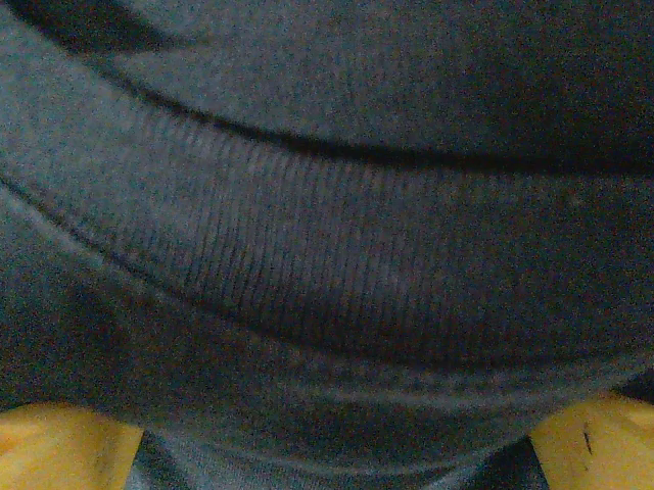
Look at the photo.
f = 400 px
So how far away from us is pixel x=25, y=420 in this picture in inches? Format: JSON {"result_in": 3}
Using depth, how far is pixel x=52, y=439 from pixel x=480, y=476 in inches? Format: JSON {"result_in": 4}
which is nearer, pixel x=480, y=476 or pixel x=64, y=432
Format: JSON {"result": "pixel x=64, y=432"}
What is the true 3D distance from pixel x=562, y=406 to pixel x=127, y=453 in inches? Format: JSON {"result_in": 4}
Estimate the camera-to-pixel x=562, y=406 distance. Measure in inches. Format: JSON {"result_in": 3}
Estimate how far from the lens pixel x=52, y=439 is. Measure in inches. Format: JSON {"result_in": 3}
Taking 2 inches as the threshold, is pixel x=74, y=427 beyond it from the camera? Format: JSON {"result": true}
